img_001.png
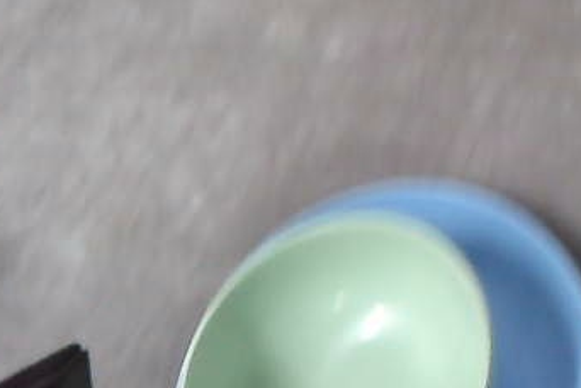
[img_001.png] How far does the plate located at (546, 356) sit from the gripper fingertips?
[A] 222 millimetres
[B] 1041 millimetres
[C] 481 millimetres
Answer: A
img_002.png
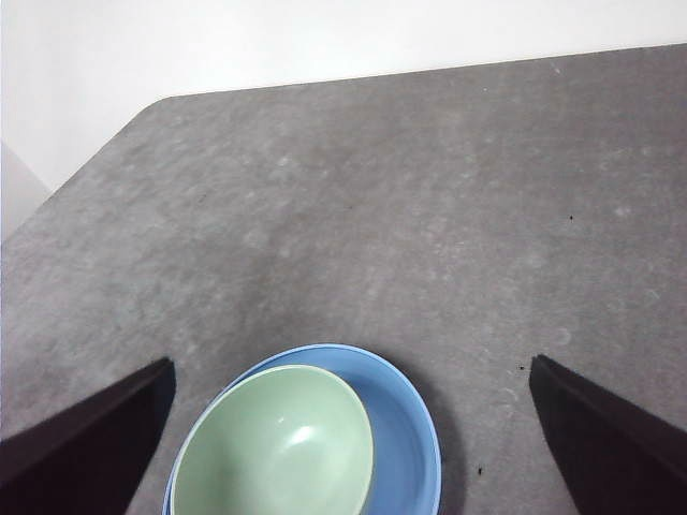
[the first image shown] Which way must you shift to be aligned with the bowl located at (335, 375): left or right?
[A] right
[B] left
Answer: B
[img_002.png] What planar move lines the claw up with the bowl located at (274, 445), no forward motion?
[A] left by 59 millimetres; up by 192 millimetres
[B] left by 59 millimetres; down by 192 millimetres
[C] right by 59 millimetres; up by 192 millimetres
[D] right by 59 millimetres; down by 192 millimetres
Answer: B
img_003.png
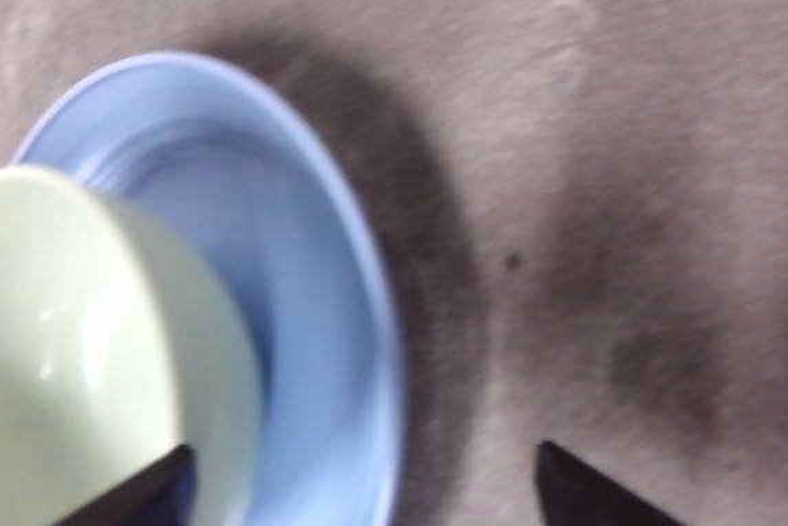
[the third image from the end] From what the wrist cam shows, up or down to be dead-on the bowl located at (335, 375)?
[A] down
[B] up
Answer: A
